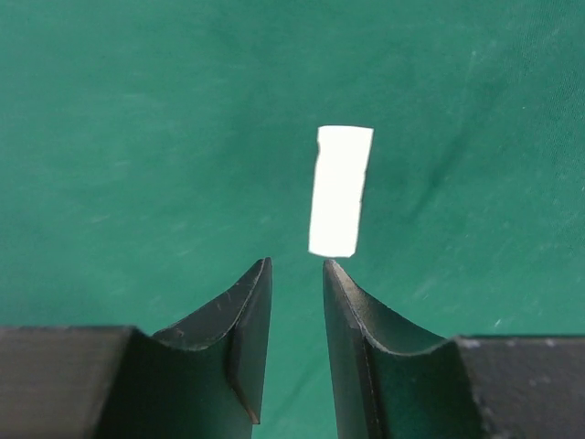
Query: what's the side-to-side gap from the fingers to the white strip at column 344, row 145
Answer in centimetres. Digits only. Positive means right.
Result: +2.3
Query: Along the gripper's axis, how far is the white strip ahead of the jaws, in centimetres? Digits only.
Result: 5.8
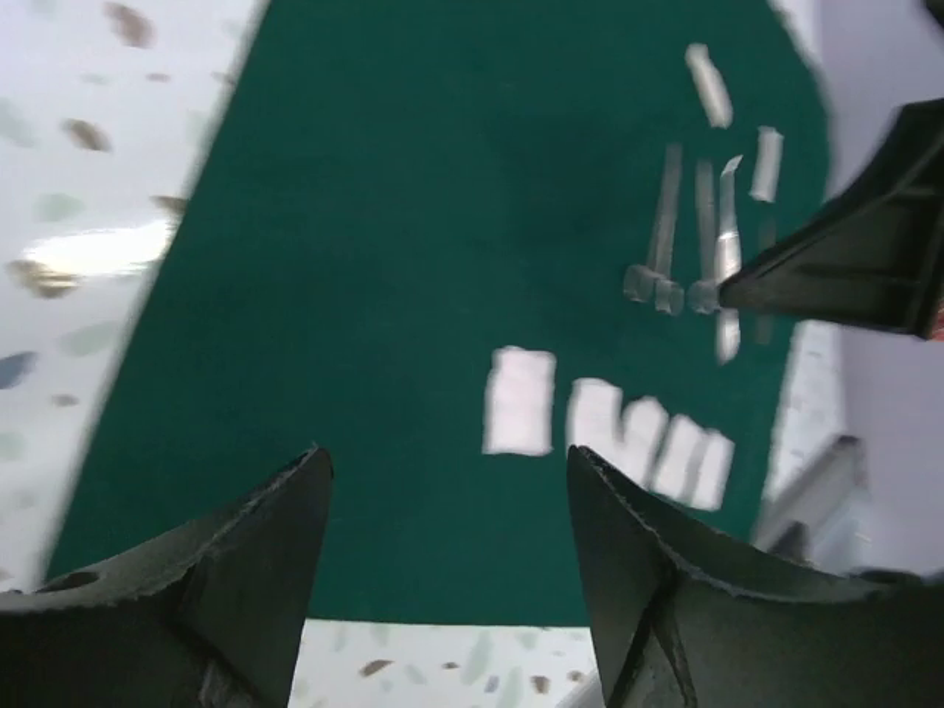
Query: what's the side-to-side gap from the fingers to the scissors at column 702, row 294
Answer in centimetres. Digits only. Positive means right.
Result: +20.6
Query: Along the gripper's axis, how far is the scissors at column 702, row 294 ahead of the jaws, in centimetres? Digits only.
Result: 29.8
